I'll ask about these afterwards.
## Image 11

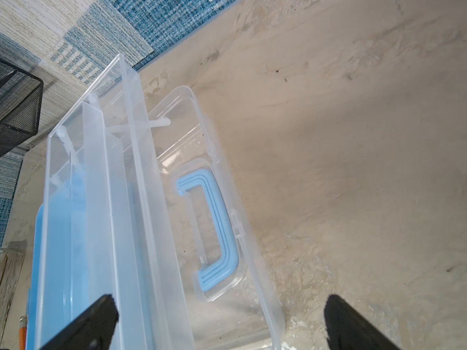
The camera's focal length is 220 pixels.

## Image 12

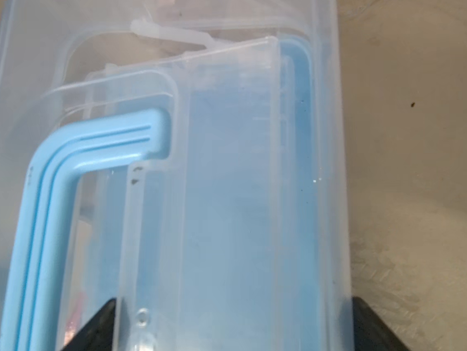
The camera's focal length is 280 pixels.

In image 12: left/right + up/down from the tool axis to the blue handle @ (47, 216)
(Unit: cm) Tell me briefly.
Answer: 6.9 cm left and 2.2 cm up, roughly.
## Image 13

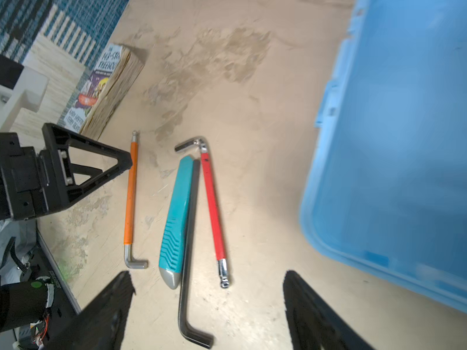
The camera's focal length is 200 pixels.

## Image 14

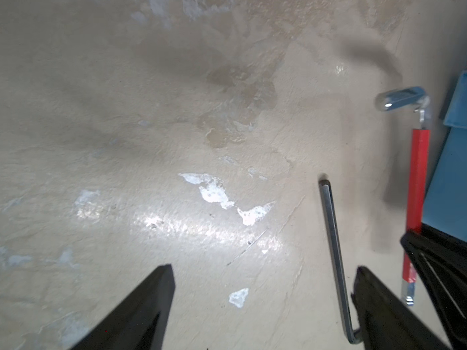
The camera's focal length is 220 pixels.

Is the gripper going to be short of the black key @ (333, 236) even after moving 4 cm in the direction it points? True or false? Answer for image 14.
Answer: true
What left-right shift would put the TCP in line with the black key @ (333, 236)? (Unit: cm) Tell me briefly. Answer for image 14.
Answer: Probably 6.5 cm right.
